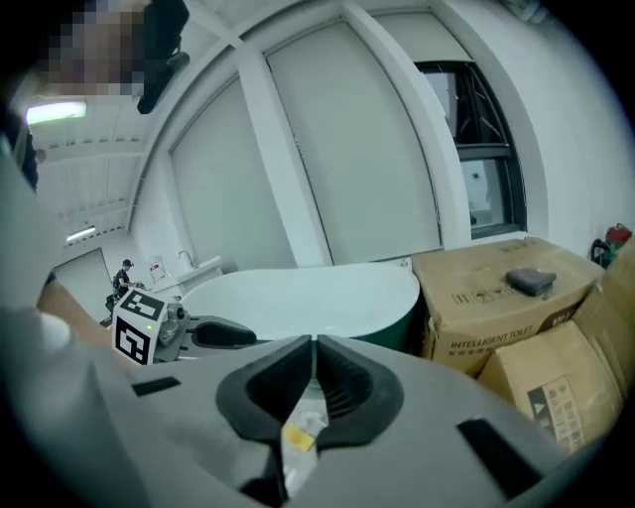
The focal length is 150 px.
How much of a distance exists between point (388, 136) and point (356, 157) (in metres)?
0.243

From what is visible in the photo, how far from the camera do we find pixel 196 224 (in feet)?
4.785

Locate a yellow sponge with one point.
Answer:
(298, 437)

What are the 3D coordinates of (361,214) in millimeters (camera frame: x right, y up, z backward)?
(292, 287, -945)

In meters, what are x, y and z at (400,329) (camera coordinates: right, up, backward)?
(0.229, -0.197, -0.361)

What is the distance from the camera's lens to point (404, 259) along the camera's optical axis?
90.8 centimetres

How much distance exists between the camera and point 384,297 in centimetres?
63.6

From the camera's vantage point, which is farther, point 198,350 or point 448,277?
point 448,277

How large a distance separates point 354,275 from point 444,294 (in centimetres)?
49.8

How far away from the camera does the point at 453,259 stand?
474 mm

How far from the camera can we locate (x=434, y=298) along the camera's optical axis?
13.20 inches

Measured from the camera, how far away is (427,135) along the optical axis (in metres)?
0.571

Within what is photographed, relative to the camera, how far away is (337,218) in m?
1.004

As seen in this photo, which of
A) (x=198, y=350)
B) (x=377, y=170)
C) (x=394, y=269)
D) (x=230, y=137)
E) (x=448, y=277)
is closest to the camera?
(x=198, y=350)

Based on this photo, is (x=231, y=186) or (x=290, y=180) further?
(x=231, y=186)

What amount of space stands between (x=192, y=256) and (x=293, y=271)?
1.540 m

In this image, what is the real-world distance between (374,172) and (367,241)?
45.4 cm

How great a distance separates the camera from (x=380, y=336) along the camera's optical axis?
1.134 feet
